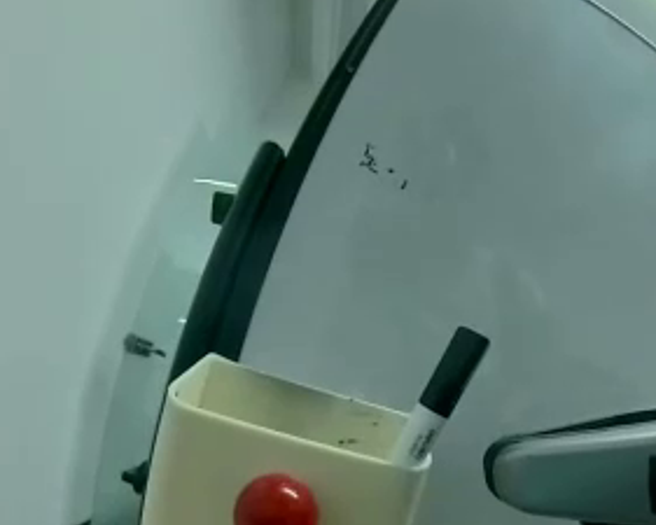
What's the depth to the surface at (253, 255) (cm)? The depth is 27.3 cm.
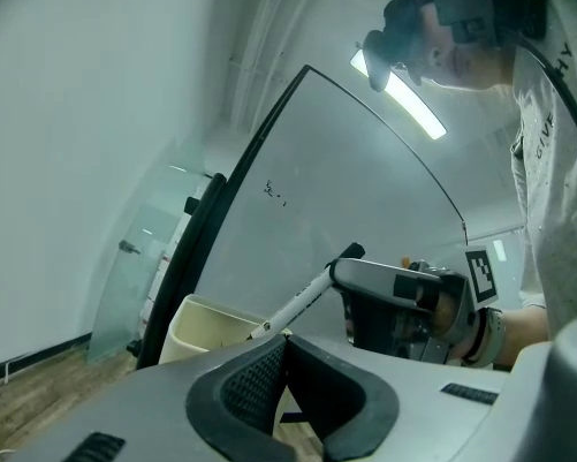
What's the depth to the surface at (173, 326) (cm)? The depth is 10.9 cm.
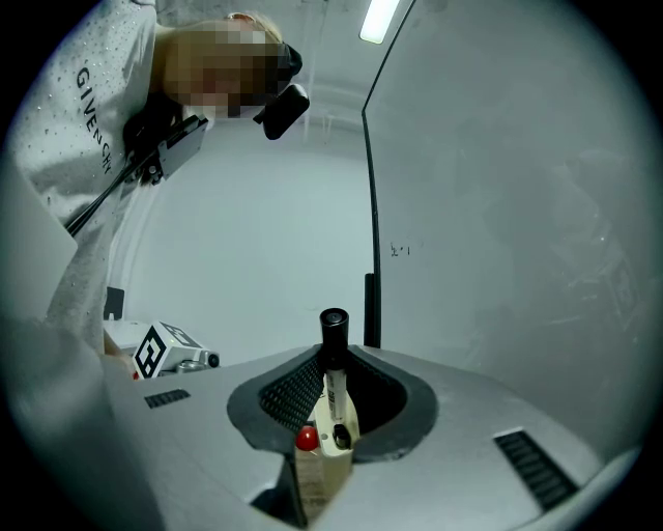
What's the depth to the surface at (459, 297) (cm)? The depth is 11.4 cm.
